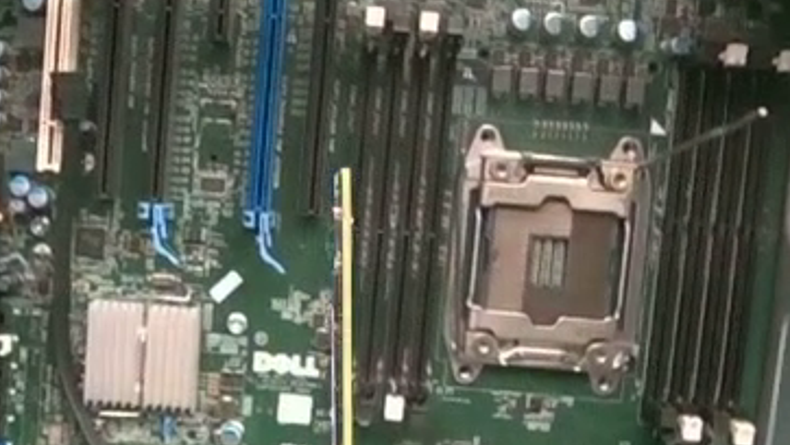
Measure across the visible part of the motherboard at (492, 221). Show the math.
Physical span ≈ 30.8 cm
Edge pixels: (9, 199), (777, 234)
Span in the image = sqrt((777 - 9)^2 + (234 - 199)^2) = 769 px
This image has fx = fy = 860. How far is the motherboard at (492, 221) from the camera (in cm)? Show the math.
Depth = focal length * physical span / span in the image = 860 * 30.8 / 769 = 34.4 cm
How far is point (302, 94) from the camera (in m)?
0.345
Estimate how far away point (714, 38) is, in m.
0.335
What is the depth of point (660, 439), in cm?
34.5
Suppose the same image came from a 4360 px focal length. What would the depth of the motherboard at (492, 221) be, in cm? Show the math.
Depth = focal length * physical span / span in the image = 4360 * 30.8 / 769 = 174.6 cm
